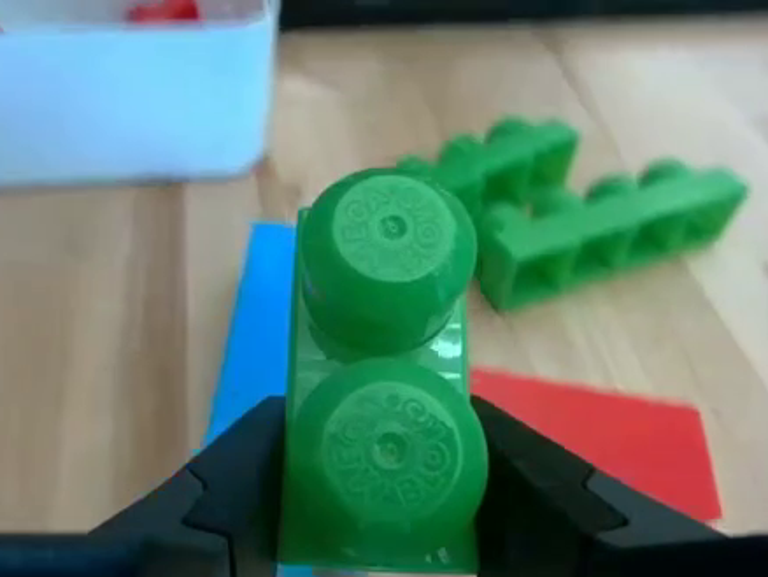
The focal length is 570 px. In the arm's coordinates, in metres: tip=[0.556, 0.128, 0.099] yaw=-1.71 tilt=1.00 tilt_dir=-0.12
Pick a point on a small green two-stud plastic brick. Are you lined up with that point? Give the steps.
Small green two-stud plastic brick: pixel (384, 421)
Where the gripper would land if lowered vertically: (369, 414)
Offset right in the picture ≈ -0.001 m
Offset up in the picture ≈ -0.017 m
Picture right, in the arm's axes = (cos(yaw), sin(yaw)) = (cos(-1.71), sin(-1.71)) = (-0.139, -0.990)
Picture up, in the arm's axes = (-sin(yaw), cos(yaw)) = (0.990, -0.139)
Move = offset right × picture right + offset up × picture up = -0.001 × (-0.139, -0.990) + (-0.017) × (0.990, -0.139) = (-0.017, 0.003) m
Target = tip + move = (0.556, 0.128) + (-0.017, 0.003) = (0.539, 0.131) m
Length of the move = √((-0.017)² + 0.003²) = 0.017 m
Lined up (within 0.02 m)? 0.017 < 0.02, so yes
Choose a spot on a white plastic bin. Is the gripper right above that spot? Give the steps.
White plastic bin: pixel (32, 79)
Where the gripper would land if lowered vertically: (369, 414)
Offset right in the picture ≈ -0.127 m
Offset up in the picture ≈ 0.166 m
Picture right, in the arm's axes = (cos(yaw), sin(yaw)) = (cos(-1.71), sin(-1.71)) = (-0.139, -0.990)
Picture up, in the arm's axes = (-sin(yaw), cos(yaw)) = (0.990, -0.139)
Move = offset right × picture right + offset up × picture up = -0.127 × (-0.139, -0.990) + 0.166 × (0.990, -0.139) = (0.182, 0.103) m
Target = tip + move = (0.556, 0.128) + (0.182, 0.103) = (0.738, 0.231) m
Length of the move = √(0.182² + 0.103²) = 0.209 m
Lined up (within 0.02 m)? 0.209 ≥ 0.02, so no
